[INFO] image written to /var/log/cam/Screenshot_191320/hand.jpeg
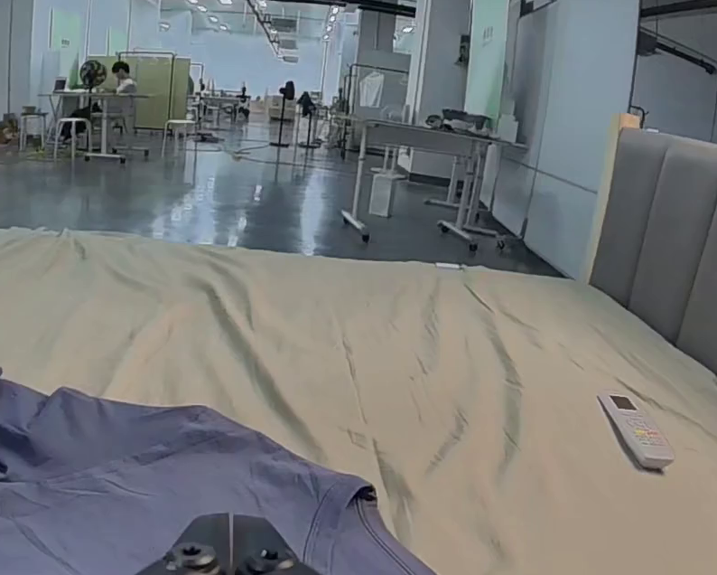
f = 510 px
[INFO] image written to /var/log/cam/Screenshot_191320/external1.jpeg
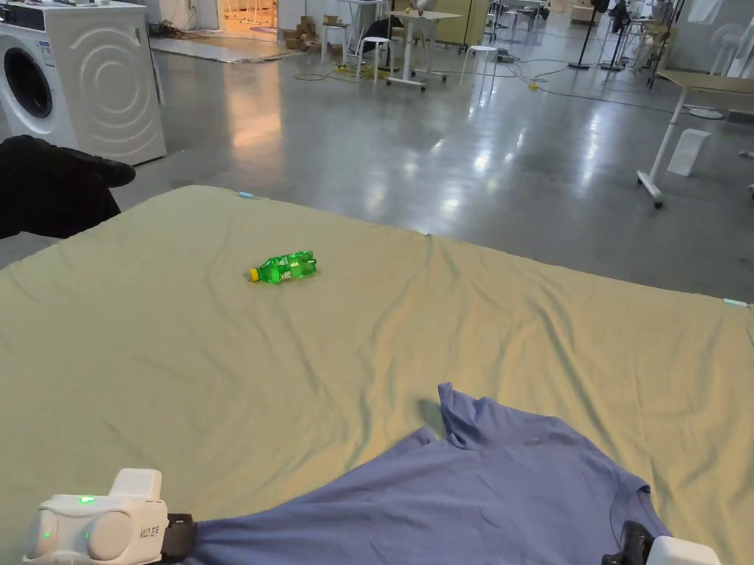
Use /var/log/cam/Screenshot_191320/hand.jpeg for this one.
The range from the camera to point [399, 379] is 23.0 inches.
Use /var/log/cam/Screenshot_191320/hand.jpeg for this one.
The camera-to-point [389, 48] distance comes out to 265.4 inches.
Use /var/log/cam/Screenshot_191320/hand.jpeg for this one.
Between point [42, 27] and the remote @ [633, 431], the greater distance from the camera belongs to point [42, 27].
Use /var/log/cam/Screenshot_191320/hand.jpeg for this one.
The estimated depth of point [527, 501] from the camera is 16.4 inches.
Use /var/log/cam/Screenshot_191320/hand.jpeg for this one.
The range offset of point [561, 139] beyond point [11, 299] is 98.9 inches.
